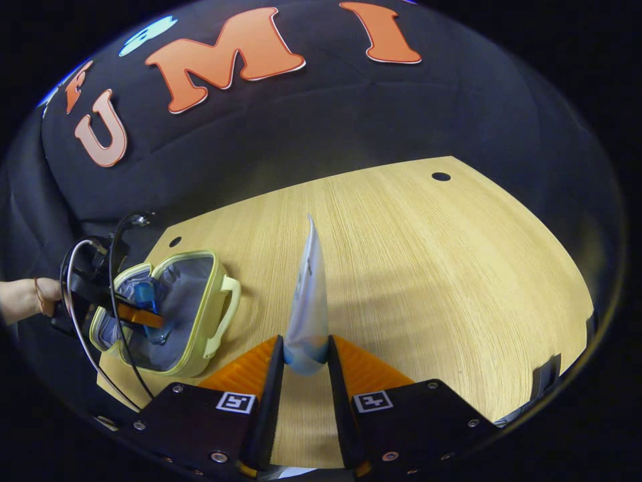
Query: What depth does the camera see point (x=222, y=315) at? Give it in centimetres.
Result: 32.9cm.
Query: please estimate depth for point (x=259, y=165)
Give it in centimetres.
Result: 54.1cm.
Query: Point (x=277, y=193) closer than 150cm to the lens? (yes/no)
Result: Yes.
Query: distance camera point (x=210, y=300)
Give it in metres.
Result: 0.302m.
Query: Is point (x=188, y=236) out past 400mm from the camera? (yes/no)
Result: Yes.
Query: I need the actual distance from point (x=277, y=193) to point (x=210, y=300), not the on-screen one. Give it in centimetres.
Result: 42.3cm.
